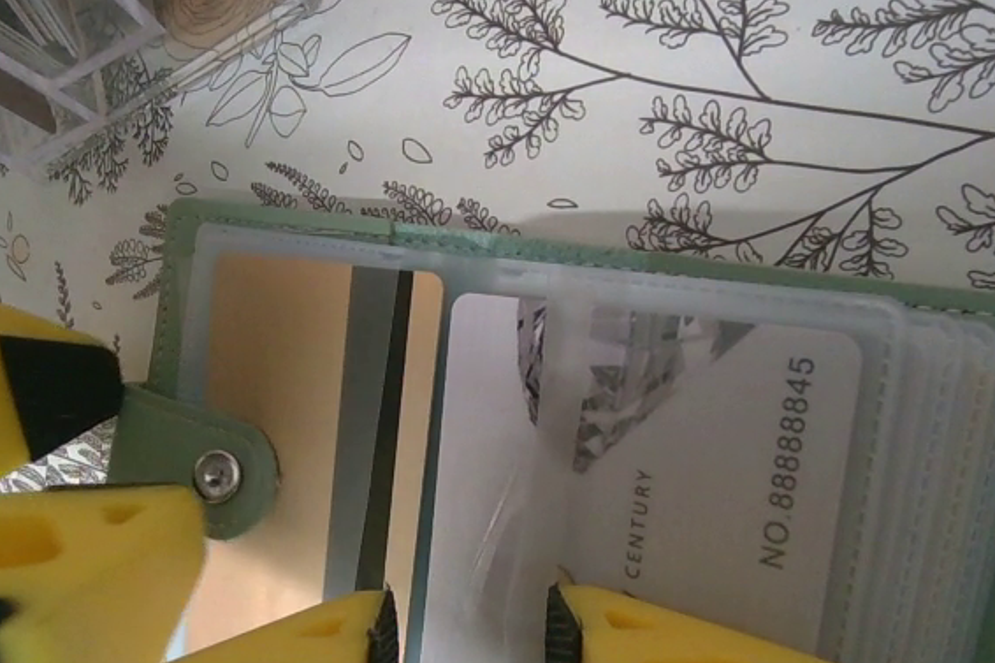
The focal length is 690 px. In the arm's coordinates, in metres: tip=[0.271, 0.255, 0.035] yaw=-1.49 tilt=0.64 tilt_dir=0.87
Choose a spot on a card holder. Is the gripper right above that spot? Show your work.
Card holder: pixel (308, 327)
Where the gripper would land: (499, 602)
Offset right in the picture ≈ -0.039 m
Offset up in the picture ≈ 0.042 m
Picture right, in the arm's axes = (cos(yaw), sin(yaw)) = (cos(-1.49), sin(-1.49)) = (0.081, -0.997)
Picture up, in the arm's axes = (-sin(yaw), cos(yaw)) = (0.997, 0.081)
Move = offset right × picture right + offset up × picture up = -0.039 × (0.081, -0.997) + 0.042 × (0.997, 0.081) = (0.039, 0.042) m
Goal = tip + move = (0.271, 0.255) + (0.039, 0.042) = (0.310, 0.297) m
Distance to move = √(0.039² + 0.042²) = 0.057 m
Lined up (within 0.02 m)? 0.057 ≥ 0.02, so no
